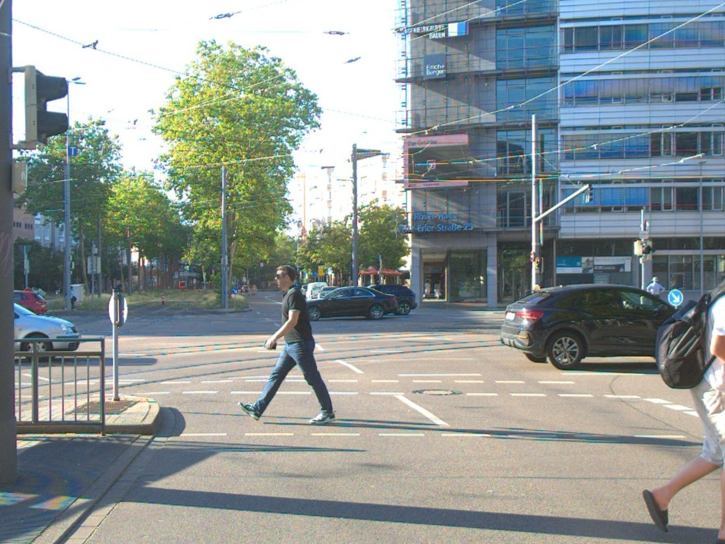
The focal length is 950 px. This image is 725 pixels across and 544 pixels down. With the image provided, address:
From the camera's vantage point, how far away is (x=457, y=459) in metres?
8.68

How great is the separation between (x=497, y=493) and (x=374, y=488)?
940mm

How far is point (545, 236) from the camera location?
6317 cm

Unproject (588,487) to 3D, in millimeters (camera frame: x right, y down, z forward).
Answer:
(1767, 1608, 7497)

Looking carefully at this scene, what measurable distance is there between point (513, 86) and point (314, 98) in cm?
1649

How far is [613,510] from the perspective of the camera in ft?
22.3

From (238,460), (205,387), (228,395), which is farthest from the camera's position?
(205,387)

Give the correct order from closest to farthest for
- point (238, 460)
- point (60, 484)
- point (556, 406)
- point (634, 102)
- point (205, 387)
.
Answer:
1. point (60, 484)
2. point (238, 460)
3. point (556, 406)
4. point (205, 387)
5. point (634, 102)

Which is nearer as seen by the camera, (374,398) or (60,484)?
(60,484)

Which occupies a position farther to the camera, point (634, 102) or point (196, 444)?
point (634, 102)

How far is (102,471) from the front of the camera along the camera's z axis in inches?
309

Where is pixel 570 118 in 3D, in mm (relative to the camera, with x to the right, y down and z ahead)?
(13217, -9277, 61209)

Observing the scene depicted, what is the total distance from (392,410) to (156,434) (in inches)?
131

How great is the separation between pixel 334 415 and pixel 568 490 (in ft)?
13.3

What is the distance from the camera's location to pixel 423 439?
9.82 metres

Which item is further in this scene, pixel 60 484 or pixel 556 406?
pixel 556 406

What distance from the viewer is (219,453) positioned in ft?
28.9

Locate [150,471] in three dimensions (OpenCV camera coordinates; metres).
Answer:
(-1.80, 1.61, 7.98)

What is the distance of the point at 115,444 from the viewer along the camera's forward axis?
9.19m

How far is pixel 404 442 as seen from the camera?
31.1 ft

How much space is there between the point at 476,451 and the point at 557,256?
183ft

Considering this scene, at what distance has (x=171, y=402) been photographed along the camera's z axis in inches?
501

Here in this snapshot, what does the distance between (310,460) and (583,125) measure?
55575 millimetres
